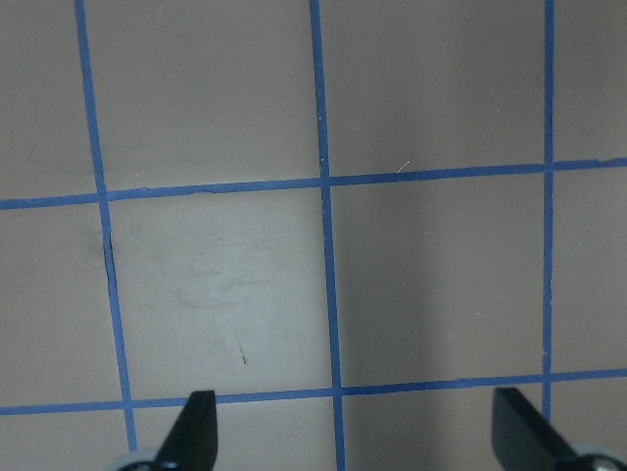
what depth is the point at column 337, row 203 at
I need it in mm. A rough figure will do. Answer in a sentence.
Measured from the camera, the point at column 337, row 203 is 489 mm away.
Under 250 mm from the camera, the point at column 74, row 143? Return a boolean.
false
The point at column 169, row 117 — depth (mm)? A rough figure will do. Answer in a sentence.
The point at column 169, row 117 appears at a camera distance of 476 mm.
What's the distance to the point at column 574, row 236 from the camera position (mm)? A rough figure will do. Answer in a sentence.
The estimated depth of the point at column 574, row 236 from the camera is 496 mm.
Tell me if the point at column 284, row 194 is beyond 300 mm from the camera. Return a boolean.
true
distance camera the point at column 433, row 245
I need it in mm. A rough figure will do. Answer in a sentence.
Judging by eye, the point at column 433, row 245 is 496 mm from the camera.
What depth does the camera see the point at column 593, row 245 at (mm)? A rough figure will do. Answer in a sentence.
Judging by eye, the point at column 593, row 245 is 497 mm from the camera.
